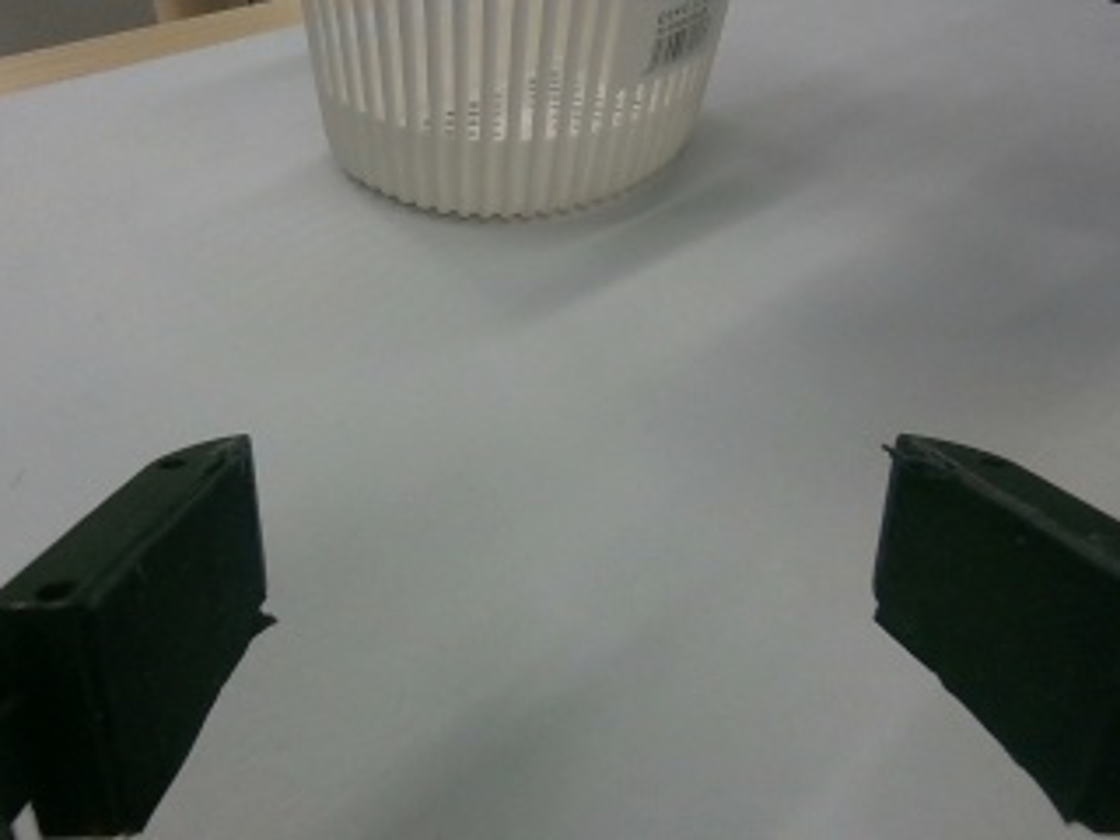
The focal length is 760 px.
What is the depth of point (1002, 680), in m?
0.072
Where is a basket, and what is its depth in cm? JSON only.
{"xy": [512, 96], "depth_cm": 22.9}
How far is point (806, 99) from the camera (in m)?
0.347
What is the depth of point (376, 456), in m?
0.190
